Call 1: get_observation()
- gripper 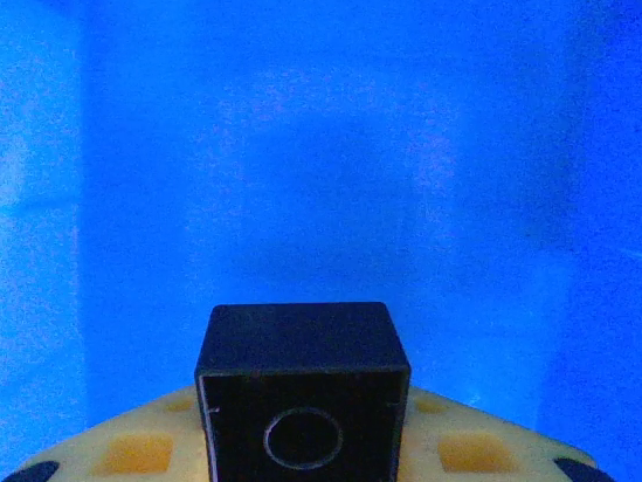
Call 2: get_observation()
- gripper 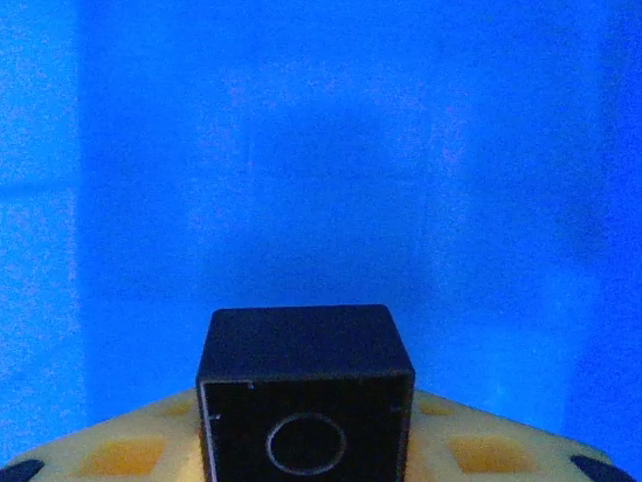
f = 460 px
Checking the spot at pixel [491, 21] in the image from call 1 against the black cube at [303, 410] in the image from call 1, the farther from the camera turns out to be the spot at pixel [491, 21] in the image from call 1.
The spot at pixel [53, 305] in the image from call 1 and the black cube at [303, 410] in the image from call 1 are 8.0 centimetres apart.
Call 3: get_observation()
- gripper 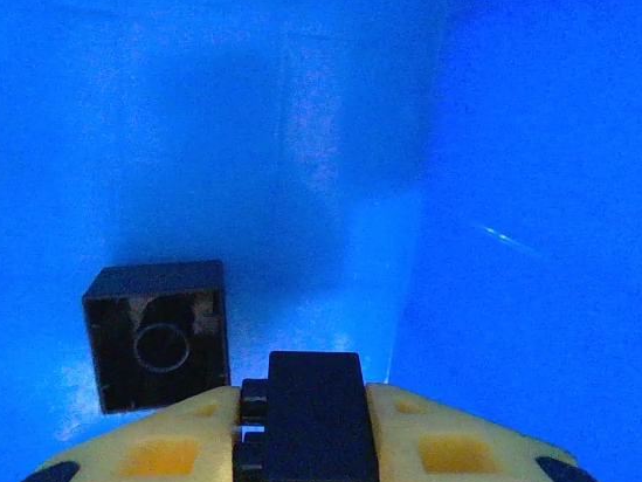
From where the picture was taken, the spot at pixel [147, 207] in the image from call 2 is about 11.0 centimetres away.
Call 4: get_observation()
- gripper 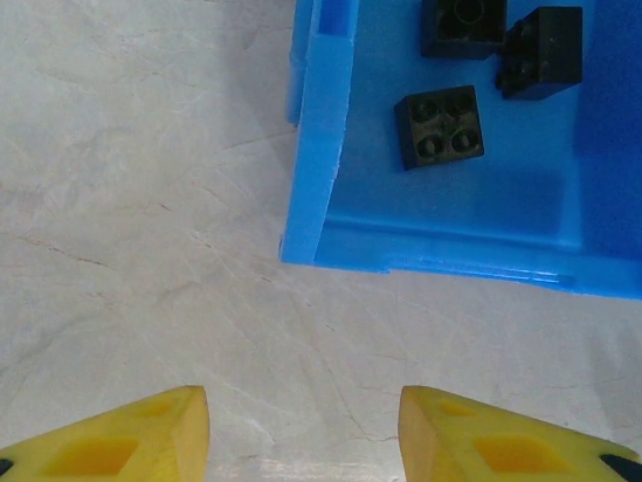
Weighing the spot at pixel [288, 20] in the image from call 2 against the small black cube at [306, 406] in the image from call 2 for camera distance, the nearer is the small black cube at [306, 406] in the image from call 2.
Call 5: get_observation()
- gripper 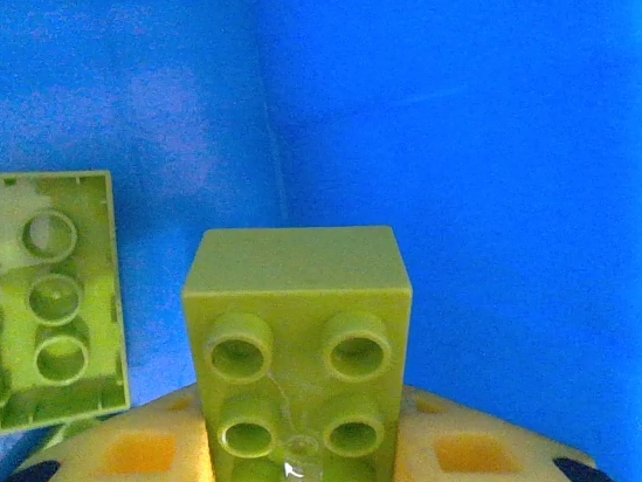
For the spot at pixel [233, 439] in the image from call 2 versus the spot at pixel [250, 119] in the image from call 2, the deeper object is the spot at pixel [250, 119] in the image from call 2.
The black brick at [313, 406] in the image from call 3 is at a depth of 8.5 centimetres.
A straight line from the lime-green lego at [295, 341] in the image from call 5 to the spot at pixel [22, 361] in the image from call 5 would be 9.1 centimetres long.
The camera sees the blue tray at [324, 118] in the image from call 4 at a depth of 11.1 centimetres.
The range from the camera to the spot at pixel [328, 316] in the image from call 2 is 8.4 centimetres.
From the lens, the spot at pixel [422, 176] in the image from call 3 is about 13.2 centimetres away.
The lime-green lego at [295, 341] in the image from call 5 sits 6.5 centimetres from the camera.
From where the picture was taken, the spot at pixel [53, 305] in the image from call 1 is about 11.4 centimetres away.
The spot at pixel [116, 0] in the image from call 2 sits 10.1 centimetres from the camera.
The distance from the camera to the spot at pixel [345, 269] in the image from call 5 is 6.5 centimetres.
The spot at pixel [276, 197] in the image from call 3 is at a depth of 12.5 centimetres.
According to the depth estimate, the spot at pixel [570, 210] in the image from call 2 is 11.0 centimetres from the camera.
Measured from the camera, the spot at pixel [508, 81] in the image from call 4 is 21.4 centimetres away.
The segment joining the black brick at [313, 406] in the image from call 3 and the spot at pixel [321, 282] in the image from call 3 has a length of 5.4 centimetres.
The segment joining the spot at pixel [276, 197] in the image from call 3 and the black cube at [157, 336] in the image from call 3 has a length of 4.7 centimetres.
